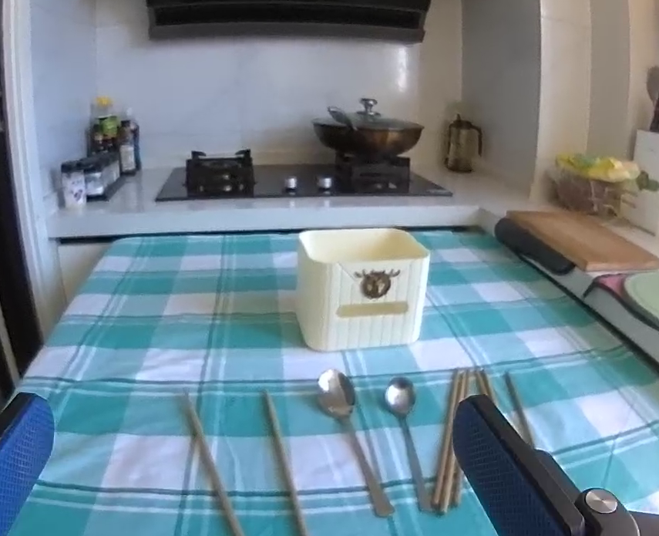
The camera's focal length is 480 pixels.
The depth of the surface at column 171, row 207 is 102.9cm.
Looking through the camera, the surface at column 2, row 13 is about 69.2cm away.
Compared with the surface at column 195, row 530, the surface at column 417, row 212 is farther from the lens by 76.8cm.
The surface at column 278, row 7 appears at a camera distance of 128.6cm.
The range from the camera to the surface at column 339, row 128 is 121.7cm.
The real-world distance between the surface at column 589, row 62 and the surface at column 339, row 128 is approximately 77.9cm.
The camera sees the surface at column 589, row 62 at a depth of 114.4cm.
